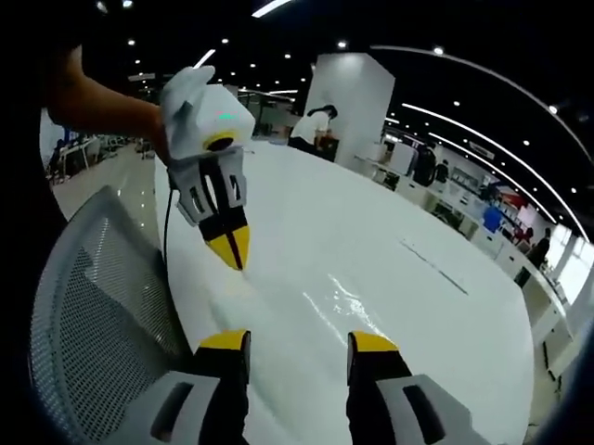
I need to know: is pixel (x=412, y=193) nearer the camera than pixel (x=299, y=251) is?
Answer: no
Tell me how much more distant pixel (x=404, y=193) is than pixel (x=212, y=235). Measure in inches. Just the number.
Answer: 81.7
what depth is pixel (x=320, y=206) at
Measure in inches. Just the number.
Answer: 25.0
